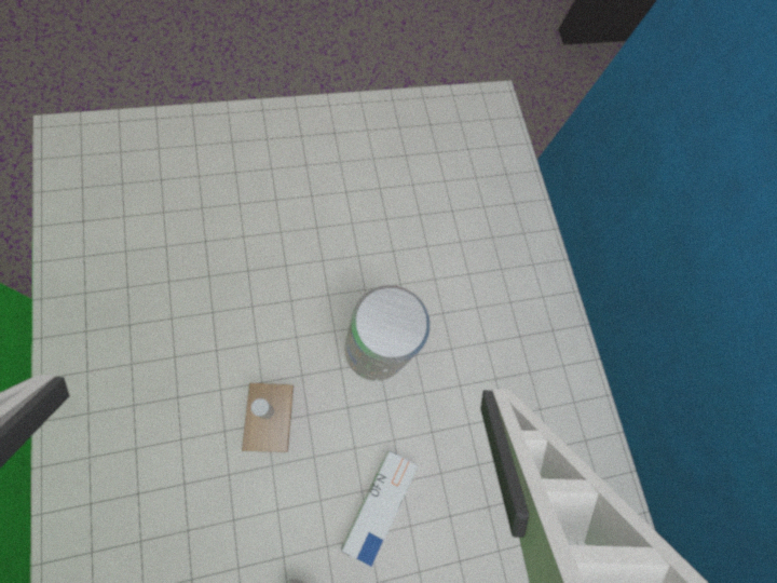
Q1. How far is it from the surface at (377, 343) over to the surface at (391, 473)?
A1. 14.7 cm.

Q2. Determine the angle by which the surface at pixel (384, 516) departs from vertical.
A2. 90 deg.

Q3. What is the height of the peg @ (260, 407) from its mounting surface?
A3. 5.6 cm.

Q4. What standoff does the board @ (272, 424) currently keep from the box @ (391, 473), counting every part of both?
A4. 8.5 cm.

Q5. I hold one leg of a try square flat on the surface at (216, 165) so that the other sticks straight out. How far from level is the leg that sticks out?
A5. 90 deg.

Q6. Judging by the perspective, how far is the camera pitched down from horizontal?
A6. 71 deg.

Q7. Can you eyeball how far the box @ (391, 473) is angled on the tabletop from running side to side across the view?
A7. 63 deg.

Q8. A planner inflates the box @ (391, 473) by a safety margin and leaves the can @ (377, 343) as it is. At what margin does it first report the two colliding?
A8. 6.8 cm.

